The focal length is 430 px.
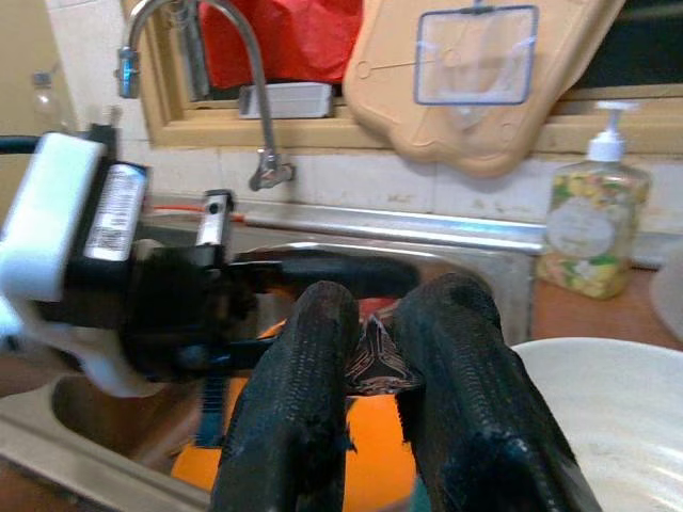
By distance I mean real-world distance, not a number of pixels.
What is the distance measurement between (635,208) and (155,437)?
1.716 ft

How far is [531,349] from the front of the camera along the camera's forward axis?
23.0 centimetres

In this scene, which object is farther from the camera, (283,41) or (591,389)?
(283,41)

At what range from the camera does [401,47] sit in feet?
1.757

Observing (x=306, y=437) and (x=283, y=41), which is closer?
(x=306, y=437)

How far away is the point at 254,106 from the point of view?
0.712 meters

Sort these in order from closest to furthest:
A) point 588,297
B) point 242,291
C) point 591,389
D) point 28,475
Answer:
point 242,291, point 591,389, point 28,475, point 588,297

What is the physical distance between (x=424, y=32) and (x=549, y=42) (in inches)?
5.39

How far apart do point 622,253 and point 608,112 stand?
13.0 cm

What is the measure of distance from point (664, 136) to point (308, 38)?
46.6 centimetres

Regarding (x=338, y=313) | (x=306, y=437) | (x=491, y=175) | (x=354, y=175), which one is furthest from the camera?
(x=354, y=175)

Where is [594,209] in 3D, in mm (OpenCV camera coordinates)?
(234, -40, 394)

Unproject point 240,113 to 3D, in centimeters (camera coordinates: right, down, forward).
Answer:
(-17.1, -23.4, 72.0)

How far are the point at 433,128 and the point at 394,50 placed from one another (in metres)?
0.110

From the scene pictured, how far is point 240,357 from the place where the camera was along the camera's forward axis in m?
0.164

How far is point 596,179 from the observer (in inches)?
15.36

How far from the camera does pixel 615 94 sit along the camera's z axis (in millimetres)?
509

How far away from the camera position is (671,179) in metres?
0.464

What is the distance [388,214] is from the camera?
61.5cm

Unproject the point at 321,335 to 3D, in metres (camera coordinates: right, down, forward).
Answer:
(-0.003, 0.014, 0.073)

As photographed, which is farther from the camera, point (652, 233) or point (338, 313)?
point (652, 233)

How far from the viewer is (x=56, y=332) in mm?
130
